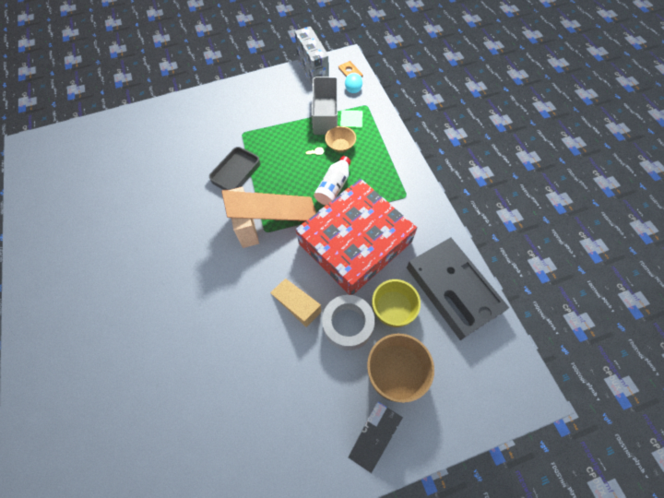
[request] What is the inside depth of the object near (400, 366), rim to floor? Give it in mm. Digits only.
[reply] 67
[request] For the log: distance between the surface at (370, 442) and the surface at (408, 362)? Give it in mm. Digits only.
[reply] 184
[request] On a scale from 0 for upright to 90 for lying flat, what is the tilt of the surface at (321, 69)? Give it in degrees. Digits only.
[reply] 0
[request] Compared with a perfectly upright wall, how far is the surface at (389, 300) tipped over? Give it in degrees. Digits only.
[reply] 90
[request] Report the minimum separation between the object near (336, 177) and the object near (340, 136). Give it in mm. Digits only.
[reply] 25
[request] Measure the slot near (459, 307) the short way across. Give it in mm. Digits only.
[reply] 28
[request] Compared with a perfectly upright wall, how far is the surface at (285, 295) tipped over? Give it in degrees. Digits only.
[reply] 66
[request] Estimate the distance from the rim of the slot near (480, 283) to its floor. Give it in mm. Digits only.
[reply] 8
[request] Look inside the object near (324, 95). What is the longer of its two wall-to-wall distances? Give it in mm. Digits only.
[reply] 150
